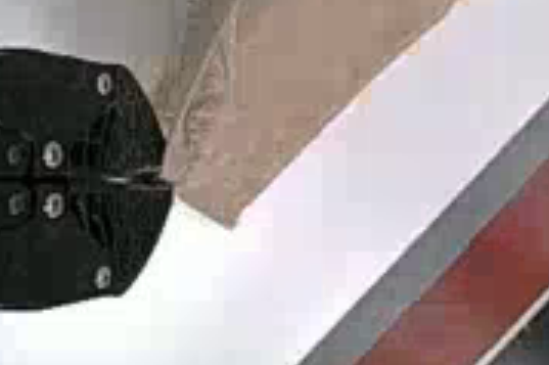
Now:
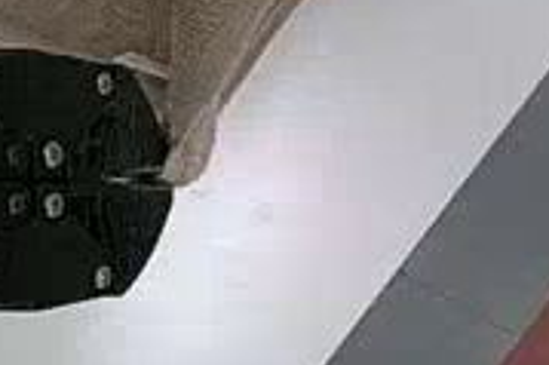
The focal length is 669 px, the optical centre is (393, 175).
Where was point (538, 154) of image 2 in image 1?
hidden
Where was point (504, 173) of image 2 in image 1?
hidden
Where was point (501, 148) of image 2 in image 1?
hidden
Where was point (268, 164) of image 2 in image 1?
[276, 247]
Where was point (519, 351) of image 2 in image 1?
[394, 332]
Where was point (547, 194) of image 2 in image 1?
hidden
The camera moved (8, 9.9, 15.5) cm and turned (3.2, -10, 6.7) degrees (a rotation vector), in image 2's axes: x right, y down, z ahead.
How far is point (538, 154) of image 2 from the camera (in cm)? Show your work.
In image 1: hidden, so can't triangulate
Depth by eye ≈ 177.9 cm
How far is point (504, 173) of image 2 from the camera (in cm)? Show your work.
In image 1: hidden, so can't triangulate
Depth by eye ≈ 173.3 cm
